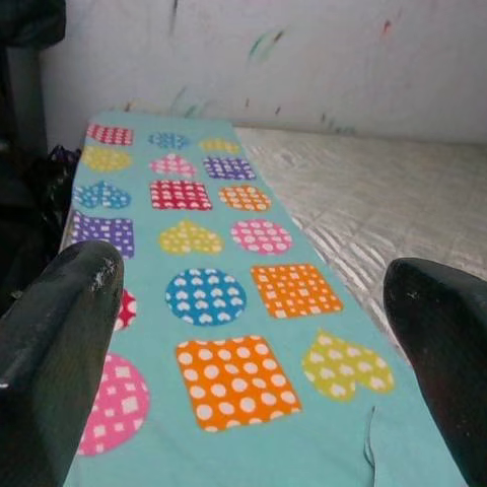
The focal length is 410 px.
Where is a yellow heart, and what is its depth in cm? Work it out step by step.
Position in the image: (334, 364)
Opposite edges: (305, 355), (391, 390)
Span in the image = √((391 − 305)² + (390 − 355)²) = 93 px
Physical span ≈ 12.3 cm
Distance from the camera = focal length × physical span / span in the image = 410 × 12.3 / 93 = 54.2 cm
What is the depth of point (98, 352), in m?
0.09
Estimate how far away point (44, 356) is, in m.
0.06
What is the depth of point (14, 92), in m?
0.97
